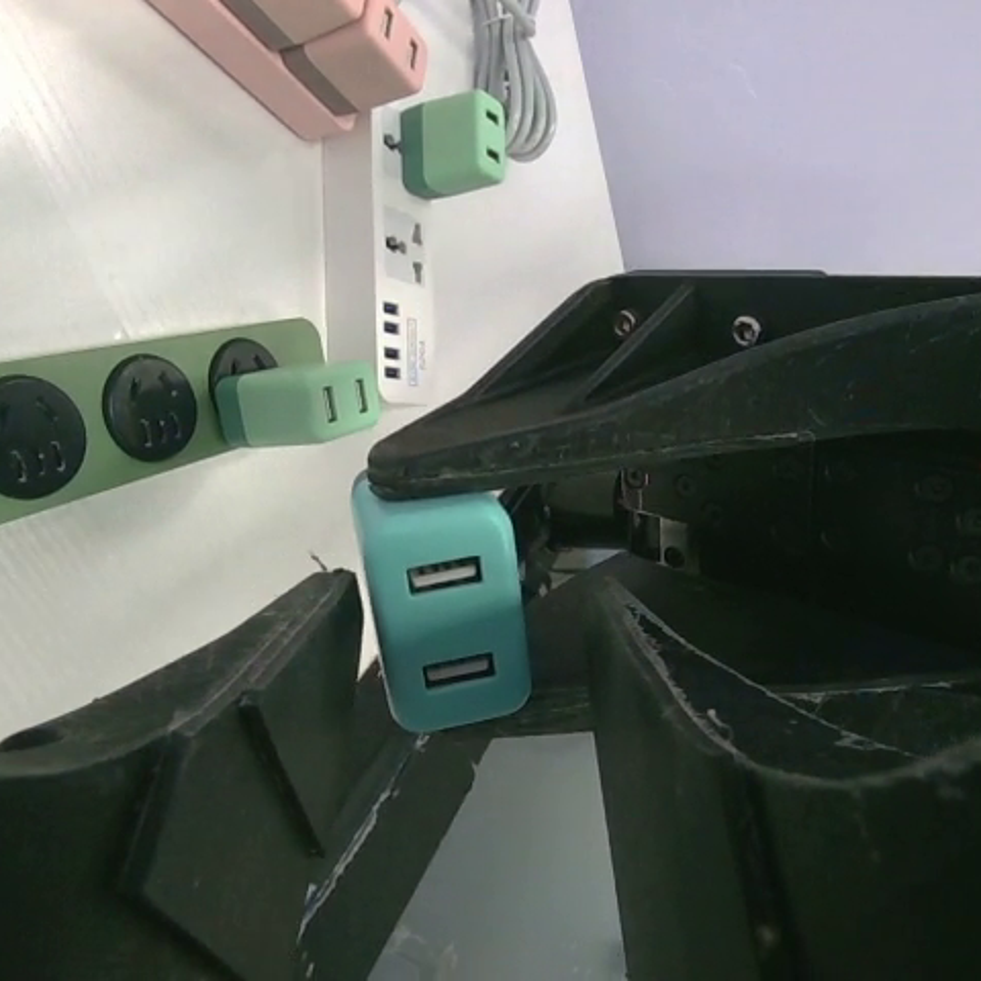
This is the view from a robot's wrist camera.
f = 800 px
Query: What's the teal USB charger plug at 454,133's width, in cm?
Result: About 5cm across.
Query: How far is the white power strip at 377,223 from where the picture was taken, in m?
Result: 0.38m, roughly.
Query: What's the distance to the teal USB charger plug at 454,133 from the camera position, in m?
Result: It's about 0.38m away.
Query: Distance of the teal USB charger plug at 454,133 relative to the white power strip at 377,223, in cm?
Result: Around 6cm.
